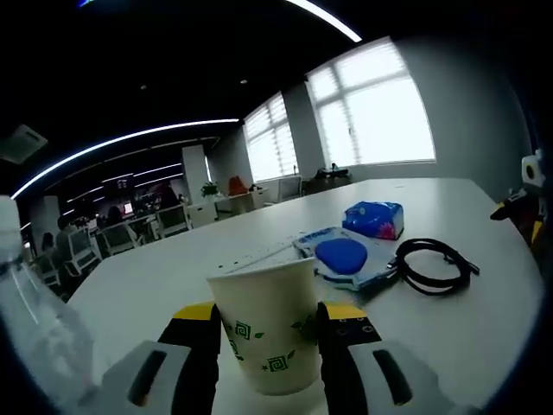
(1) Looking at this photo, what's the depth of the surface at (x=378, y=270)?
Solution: That's 21.1 centimeters.
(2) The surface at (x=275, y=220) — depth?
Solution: The surface at (x=275, y=220) sits about 70.2 centimeters away.
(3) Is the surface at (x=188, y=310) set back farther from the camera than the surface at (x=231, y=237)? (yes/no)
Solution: No
